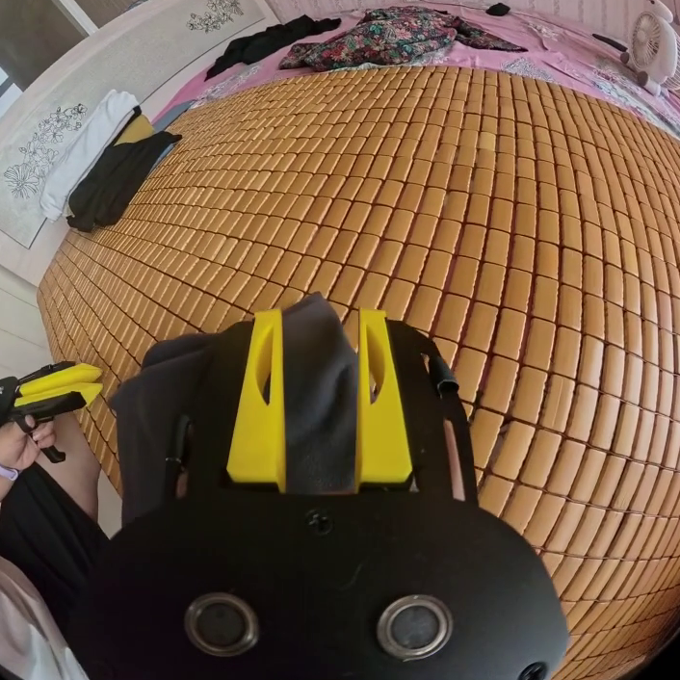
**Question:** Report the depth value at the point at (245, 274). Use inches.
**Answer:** Approx. 10.6 in

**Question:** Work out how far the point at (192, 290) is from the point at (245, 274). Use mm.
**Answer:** Approx. 76 mm

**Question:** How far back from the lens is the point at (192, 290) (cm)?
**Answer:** Approx. 28.6 cm

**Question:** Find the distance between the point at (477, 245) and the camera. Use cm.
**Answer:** Approx. 21.1 cm

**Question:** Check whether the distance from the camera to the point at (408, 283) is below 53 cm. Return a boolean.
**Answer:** True

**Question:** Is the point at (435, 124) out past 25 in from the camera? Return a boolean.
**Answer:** False

